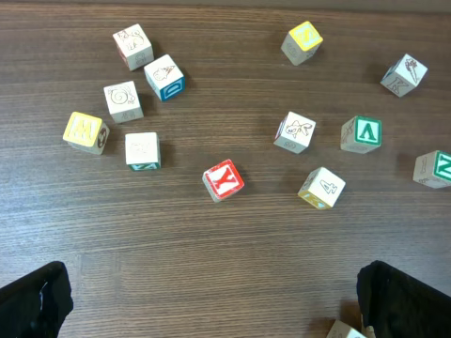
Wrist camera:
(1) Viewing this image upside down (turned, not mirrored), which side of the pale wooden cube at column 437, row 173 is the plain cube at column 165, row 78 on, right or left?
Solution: right
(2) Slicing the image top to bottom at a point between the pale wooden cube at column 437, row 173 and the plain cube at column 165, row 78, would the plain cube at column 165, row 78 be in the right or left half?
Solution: left
